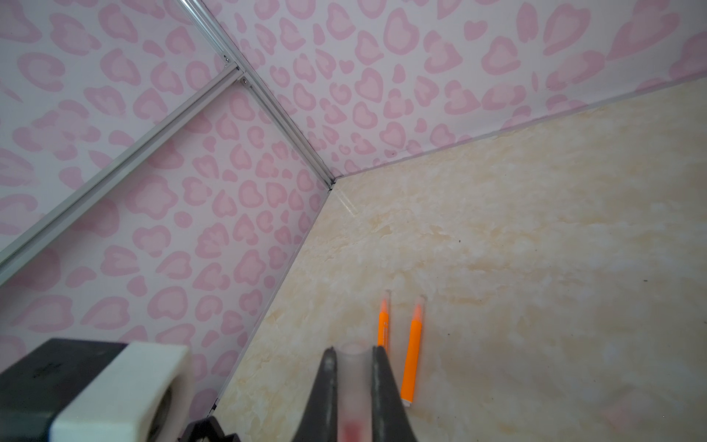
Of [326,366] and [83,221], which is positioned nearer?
[326,366]

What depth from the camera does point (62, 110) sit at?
1.425ft

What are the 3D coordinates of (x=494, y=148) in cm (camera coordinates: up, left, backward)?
(13.7, -28.5, -49.2)

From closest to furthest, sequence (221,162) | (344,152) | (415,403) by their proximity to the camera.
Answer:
(415,403)
(221,162)
(344,152)

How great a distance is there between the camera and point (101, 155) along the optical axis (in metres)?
0.47

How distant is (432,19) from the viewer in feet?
1.47

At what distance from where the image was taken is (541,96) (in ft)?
1.54

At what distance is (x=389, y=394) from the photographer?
0.228ft

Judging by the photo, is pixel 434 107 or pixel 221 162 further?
pixel 221 162

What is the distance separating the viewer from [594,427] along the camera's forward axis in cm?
21.7

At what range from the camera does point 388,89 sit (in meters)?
0.57

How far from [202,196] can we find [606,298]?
0.72 m

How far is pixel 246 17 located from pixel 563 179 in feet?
2.34

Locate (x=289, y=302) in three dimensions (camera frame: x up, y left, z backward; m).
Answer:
(-0.172, 0.141, -0.567)

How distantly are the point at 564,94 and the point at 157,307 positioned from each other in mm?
888

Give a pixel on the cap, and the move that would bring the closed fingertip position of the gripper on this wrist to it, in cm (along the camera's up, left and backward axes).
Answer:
(354, 378), offset (0.4, -0.2, 1.6)

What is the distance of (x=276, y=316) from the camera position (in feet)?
1.85

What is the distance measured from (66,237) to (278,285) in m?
0.43
